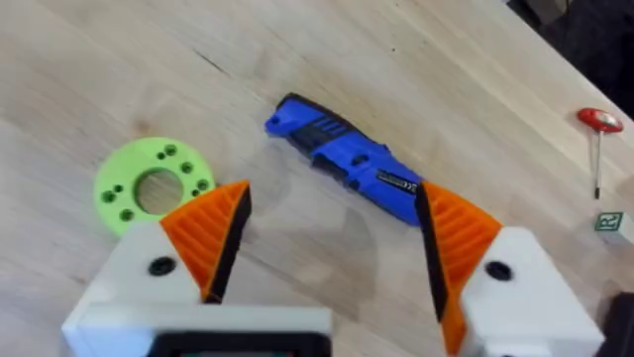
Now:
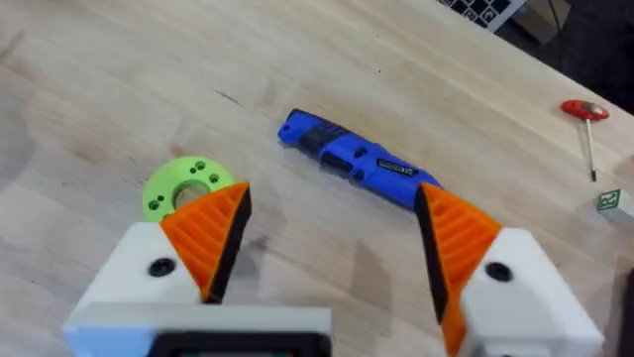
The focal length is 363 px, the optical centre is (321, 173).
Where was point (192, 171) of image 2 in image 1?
[160, 156]
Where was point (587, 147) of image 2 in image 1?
[596, 161]
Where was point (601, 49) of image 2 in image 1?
[599, 38]
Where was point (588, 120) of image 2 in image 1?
[602, 132]
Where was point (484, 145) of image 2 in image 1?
[495, 149]
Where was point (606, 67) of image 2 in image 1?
[600, 59]
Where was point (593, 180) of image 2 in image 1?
[596, 198]
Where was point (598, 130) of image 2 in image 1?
[610, 144]
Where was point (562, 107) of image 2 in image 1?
[578, 115]
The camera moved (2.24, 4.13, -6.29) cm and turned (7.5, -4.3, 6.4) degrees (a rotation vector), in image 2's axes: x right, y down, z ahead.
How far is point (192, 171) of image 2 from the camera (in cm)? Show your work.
In image 1: (160, 156)
Lens distortion: small
Corrected for the turn = (160, 156) rotated by (-7.5, 4.3, -6.4) degrees = (193, 219)
Disparity in y = 219 - 171 = 48 px
Pixels from centre = 219 - 173 = 46 px
Depth = (focal length * move down - pixels from centre * move ahead) / disparity = (363 * 4.13 - 46 * (-6.29)) / 48 = (1499.19 - (-289.34)) / 48 = 1788.53 / 48 = 37.3 cm
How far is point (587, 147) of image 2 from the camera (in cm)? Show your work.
In image 1: (596, 161)
Lens distortion: small
Corrected for the turn = (596, 161) rotated by (-7.5, 4.3, -6.4) degrees = (640, 175)
Disparity in x = 640 - 587 = 53 px
Pixels from centre = 640 - 321 = 319 px
Depth = (focal length * move right - pixels from centre * move ahead) / disparity = (363 * 2.24 - 319 * (-6.29)) / 53 = (813.12 - (-2006.51)) / 53 = 2819.63 / 53 = 53.2 cm
